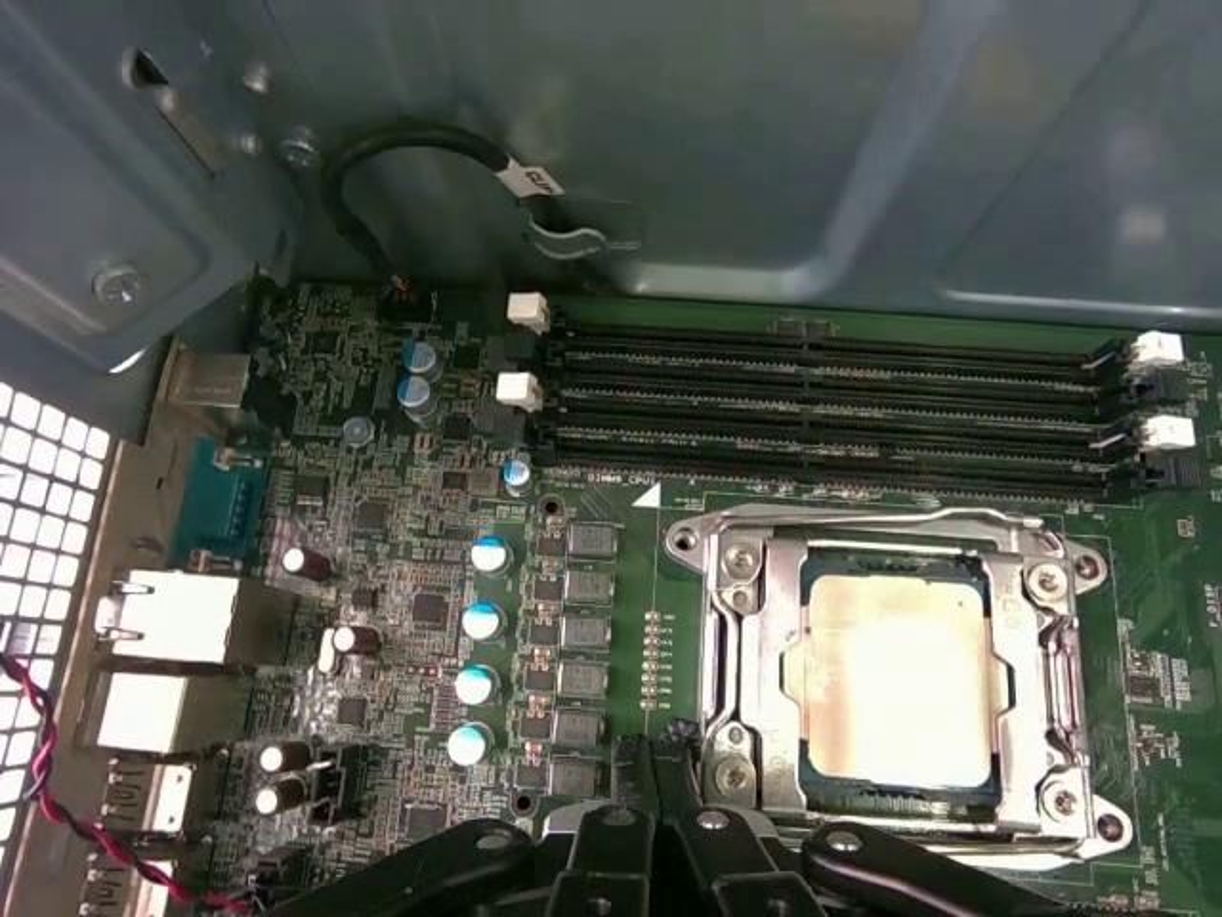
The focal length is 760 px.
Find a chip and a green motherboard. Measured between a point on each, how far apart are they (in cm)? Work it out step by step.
Chip: pixel (587, 587), depth ≈ 17.2 cm
Green motherboard: pixel (396, 507), depth ≈ 18.4 cm
Gap across the image ≈ 5.0 cm
Depth gap = 18.4 − 17.2 = 1.2 cm
Distance = √(gap across the image² + depth gap²) = √(5.0² + 1.2²) = 5.1 cm
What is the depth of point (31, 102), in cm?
9.8
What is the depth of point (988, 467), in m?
0.182
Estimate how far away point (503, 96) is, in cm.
13.8
